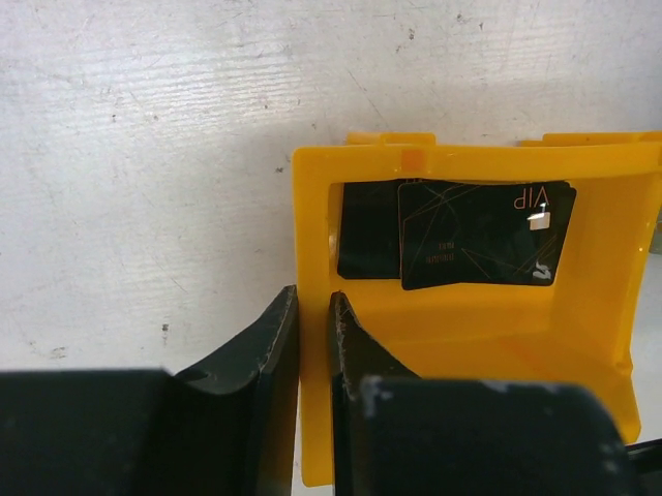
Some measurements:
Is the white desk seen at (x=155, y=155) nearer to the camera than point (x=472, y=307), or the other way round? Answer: the white desk seen at (x=155, y=155)
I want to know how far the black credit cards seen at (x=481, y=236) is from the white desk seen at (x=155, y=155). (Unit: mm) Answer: about 158 millimeters
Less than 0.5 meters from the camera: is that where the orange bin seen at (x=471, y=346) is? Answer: yes
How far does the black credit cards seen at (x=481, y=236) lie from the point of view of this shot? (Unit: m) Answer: about 0.201 meters
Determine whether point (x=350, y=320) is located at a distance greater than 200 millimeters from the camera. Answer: no
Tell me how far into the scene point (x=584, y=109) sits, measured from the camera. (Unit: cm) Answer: about 20.5 centimeters
